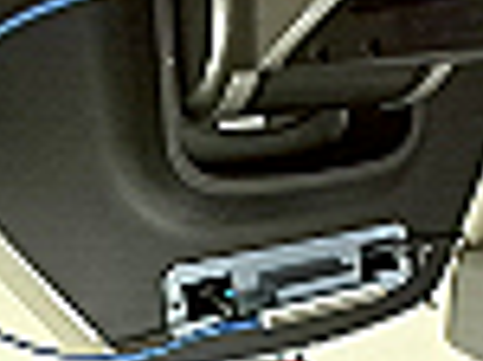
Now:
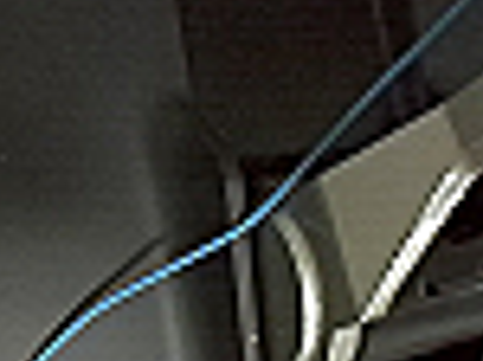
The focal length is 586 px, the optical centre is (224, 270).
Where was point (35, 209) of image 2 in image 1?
out of view
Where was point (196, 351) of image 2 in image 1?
[116, 79]
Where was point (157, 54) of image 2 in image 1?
out of view
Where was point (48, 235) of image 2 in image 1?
out of view
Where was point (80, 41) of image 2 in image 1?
out of view
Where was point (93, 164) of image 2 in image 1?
out of view
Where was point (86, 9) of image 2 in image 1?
out of view
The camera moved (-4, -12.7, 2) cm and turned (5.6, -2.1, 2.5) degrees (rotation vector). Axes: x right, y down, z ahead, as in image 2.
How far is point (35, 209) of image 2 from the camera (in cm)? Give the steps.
In image 1: out of view, so can't triangulate
Estimated depth ≈ 32.1 cm
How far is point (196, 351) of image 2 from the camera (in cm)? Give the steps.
In image 1: (116, 79)
Lens distortion: small
With the camera's turn undone = (116, 79) rotated by (-5.6, 2.1, -2.5) degrees = (134, 146)
Disparity in y = 146 − 351 = -205 px
Pixels from centre = 146 − 270 = -124 px
Depth = (focal length × move down − pixels from centre × move ahead) / disparity = (586 × (-12.7) − (-124) × 2) / (-205) = (-7442.2 − (-248)) / (-205) = -7194.2 / (-205) = 35.1 cm
